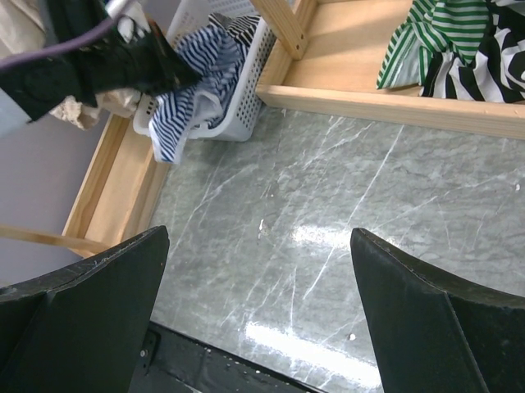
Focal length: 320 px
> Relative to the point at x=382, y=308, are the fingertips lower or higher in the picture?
Higher.
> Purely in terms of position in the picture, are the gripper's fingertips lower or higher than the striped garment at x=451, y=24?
Lower.
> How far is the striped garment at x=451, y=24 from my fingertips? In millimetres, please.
377 millimetres.
